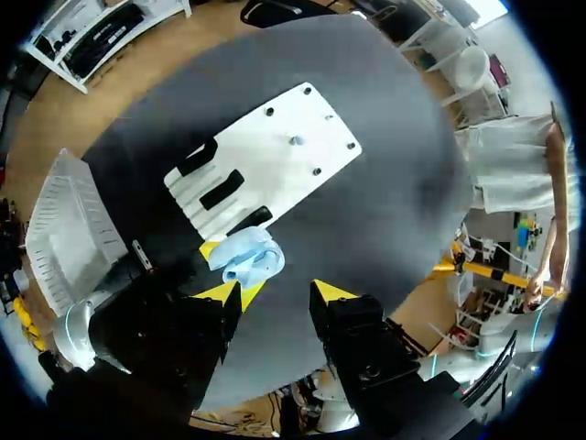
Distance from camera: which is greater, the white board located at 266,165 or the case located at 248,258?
The white board
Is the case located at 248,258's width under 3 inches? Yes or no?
Yes
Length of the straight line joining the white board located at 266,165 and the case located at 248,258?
18.1 centimeters
